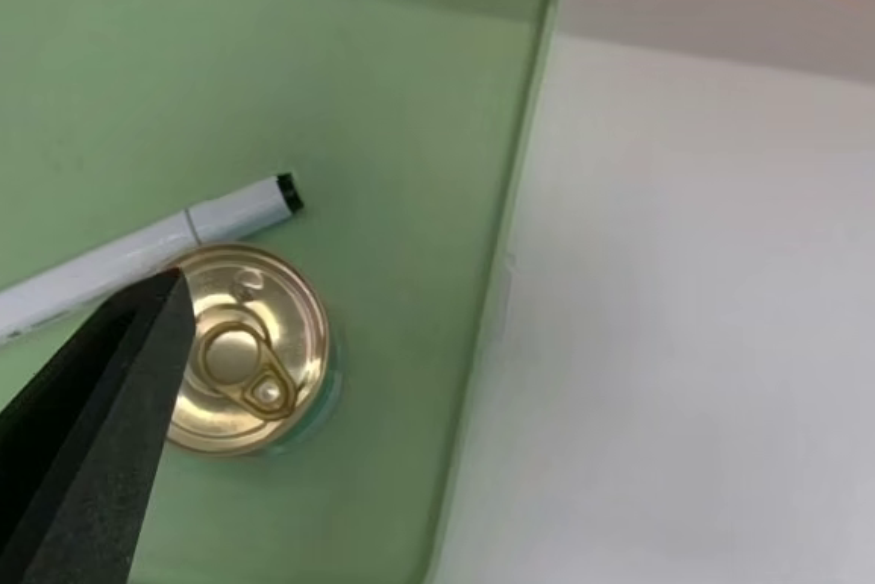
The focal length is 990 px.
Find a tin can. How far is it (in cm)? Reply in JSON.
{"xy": [260, 378], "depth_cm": 29.8}
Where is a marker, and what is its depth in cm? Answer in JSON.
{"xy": [225, 219], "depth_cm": 33.0}
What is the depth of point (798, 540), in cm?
31.4
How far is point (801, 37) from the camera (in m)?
0.352
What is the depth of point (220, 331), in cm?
30.3
